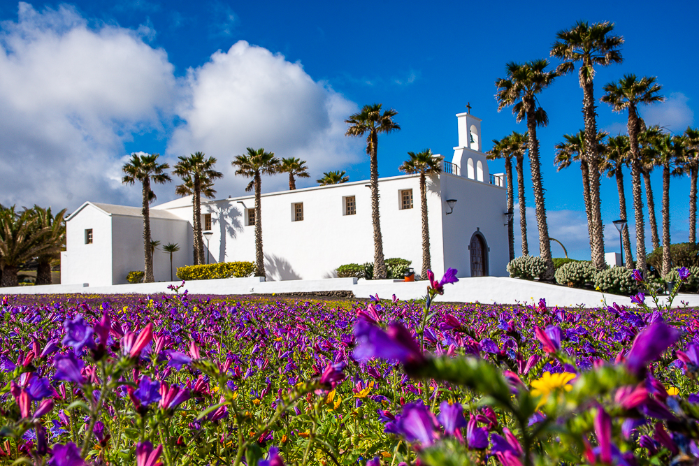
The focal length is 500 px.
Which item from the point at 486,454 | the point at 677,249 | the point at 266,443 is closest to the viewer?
the point at 486,454

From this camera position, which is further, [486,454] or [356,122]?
[356,122]

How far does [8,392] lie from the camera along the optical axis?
7.02ft

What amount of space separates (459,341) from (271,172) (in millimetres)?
25268

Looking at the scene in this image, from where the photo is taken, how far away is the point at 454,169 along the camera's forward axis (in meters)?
24.6

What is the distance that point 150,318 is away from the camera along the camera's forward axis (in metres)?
3.80

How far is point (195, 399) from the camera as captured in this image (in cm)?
255

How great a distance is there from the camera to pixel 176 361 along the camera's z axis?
1265mm

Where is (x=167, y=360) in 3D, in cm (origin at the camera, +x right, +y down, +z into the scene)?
(-80, 56, 218)

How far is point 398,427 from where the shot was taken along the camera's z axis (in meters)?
0.96

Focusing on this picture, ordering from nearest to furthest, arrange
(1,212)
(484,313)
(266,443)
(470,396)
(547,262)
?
(470,396) → (266,443) → (484,313) → (547,262) → (1,212)

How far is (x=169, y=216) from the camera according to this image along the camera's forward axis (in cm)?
2980

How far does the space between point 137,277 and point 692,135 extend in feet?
104

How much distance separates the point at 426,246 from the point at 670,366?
19.9 meters

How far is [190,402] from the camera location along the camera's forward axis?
261 centimetres

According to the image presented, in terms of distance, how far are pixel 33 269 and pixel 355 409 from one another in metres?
50.3

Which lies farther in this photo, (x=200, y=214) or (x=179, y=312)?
(x=200, y=214)

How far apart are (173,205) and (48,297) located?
20.3 metres

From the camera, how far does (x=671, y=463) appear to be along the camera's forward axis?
90cm

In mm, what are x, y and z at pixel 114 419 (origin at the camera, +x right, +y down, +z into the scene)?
(-996, 793, 2107)

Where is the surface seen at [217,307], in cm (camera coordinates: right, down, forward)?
(-166, 93, 623)

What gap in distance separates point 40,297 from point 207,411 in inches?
651

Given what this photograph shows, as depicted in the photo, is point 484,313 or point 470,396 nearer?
point 470,396
